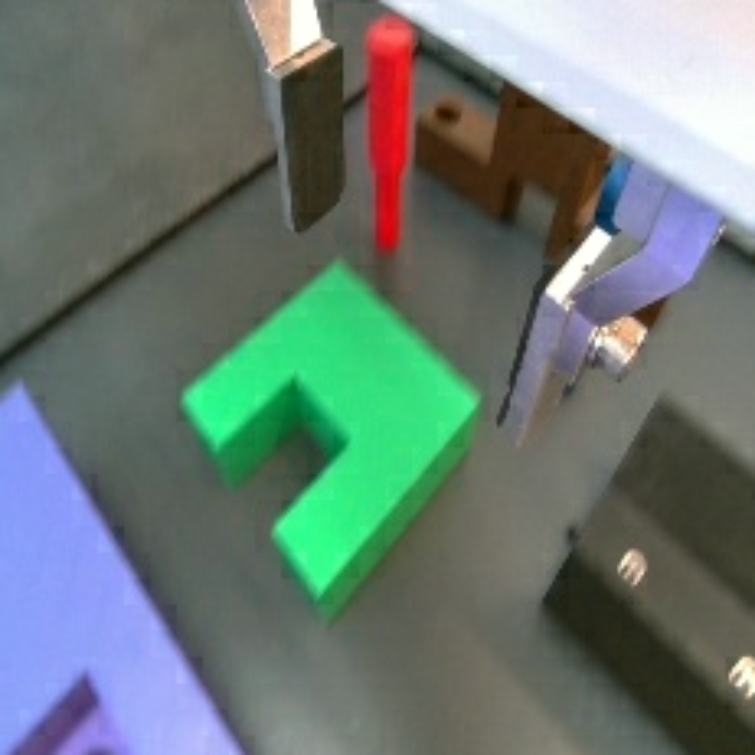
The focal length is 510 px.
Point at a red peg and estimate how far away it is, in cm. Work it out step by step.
Pixel: (390, 44)
Opposite edges: (370, 135), (406, 135)
Apparent size = 406 − 370 = 36 px
Real size ≈ 1.9 cm
Distance = focal length × real size ÷ apparent size = 510 × 1.9 ÷ 36 = 26.9 cm
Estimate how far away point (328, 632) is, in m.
0.221
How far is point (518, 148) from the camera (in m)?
0.302
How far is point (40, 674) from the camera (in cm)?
16.1
